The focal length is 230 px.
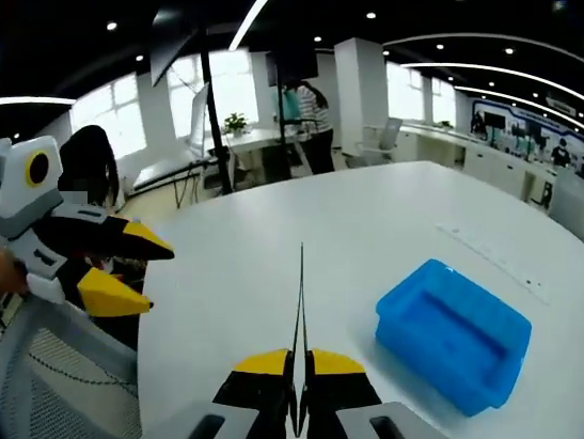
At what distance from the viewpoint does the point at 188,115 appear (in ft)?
11.295

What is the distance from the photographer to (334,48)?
3.223 m

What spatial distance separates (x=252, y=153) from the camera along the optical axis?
2752 millimetres

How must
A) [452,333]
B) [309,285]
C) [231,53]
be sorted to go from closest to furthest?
[452,333], [309,285], [231,53]

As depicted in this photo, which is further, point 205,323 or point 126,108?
point 126,108

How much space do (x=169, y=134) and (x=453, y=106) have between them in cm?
690.5

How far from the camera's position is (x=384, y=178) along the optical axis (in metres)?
0.697

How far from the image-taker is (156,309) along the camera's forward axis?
0.272 metres

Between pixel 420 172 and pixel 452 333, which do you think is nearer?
pixel 452 333

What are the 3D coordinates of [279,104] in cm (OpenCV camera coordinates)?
(-9.9, -87.2, 154.4)

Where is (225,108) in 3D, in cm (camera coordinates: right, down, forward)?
(-118.2, -201.0, 358.7)

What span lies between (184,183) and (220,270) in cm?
381.0

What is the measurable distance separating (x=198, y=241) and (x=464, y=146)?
2.736m

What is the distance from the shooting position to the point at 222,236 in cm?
44.6

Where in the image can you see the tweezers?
(300, 288)

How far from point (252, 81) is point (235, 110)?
646 millimetres

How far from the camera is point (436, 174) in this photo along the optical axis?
0.749 m

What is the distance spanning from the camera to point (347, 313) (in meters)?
0.252
